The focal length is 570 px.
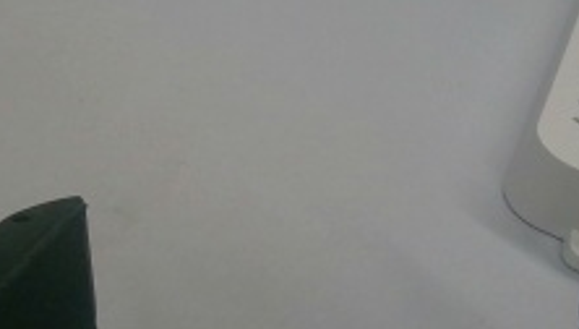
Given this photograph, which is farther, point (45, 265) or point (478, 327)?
point (478, 327)

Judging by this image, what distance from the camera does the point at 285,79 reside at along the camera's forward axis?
0.813 ft

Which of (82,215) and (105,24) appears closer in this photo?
(82,215)

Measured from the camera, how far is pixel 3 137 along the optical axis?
0.21 meters

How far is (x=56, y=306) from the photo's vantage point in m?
0.08

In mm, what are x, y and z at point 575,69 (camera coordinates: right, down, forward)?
(106, -35, 215)

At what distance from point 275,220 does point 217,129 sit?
50mm

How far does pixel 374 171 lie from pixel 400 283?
0.160ft

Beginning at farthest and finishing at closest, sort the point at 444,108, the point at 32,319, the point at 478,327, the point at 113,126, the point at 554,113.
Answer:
the point at 444,108
the point at 113,126
the point at 554,113
the point at 478,327
the point at 32,319

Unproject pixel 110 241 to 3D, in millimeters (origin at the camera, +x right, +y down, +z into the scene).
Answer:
(-57, 25, 180)

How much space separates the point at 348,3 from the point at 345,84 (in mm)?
69

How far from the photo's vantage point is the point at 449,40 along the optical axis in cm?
27.9

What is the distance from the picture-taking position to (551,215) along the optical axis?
0.19 meters

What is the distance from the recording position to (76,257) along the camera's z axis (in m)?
0.08

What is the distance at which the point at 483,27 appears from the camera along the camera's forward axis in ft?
0.95

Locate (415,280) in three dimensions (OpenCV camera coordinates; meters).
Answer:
(0.040, 0.037, 0.179)

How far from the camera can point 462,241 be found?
19.2cm

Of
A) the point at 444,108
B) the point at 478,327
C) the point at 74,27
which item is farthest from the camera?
the point at 74,27

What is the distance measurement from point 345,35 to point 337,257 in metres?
0.13

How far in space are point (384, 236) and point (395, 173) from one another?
30mm

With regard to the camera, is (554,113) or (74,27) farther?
(74,27)

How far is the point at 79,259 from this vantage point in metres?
0.08

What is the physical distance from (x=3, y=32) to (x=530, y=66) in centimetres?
24.3
